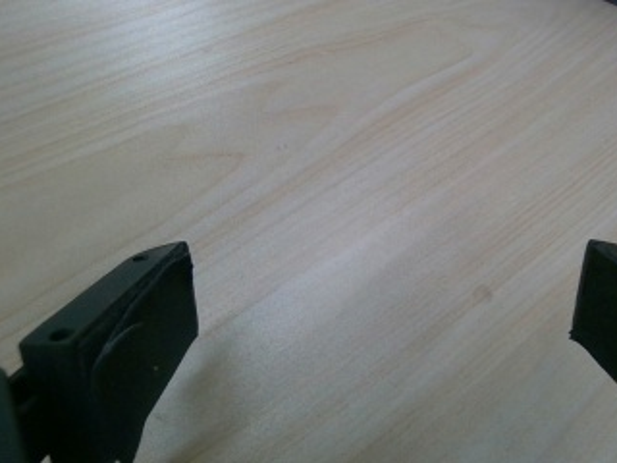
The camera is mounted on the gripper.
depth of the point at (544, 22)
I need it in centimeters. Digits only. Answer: 19.6
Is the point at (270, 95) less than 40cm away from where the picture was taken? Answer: yep
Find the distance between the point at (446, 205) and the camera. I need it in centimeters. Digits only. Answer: 14.6
